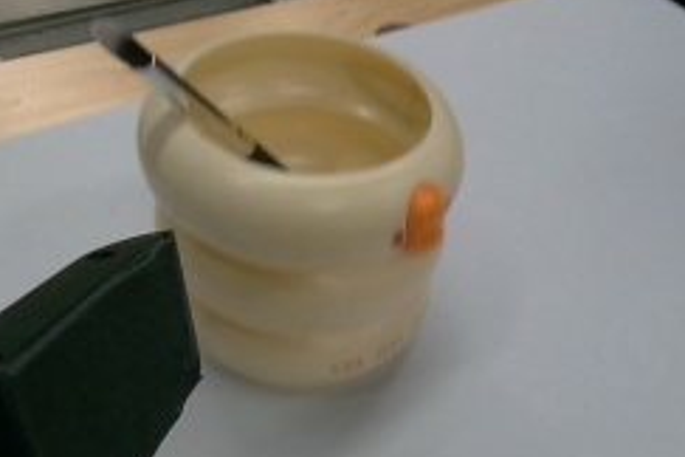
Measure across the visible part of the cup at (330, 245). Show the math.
True size ≈ 12.4 cm
Edges: (265, 31), (369, 371)
Size in the image = √((369 − 265)² + (371 − 31)²) = 356 px
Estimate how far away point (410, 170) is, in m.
0.178
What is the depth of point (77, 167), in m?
0.289
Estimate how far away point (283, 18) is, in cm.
44.7
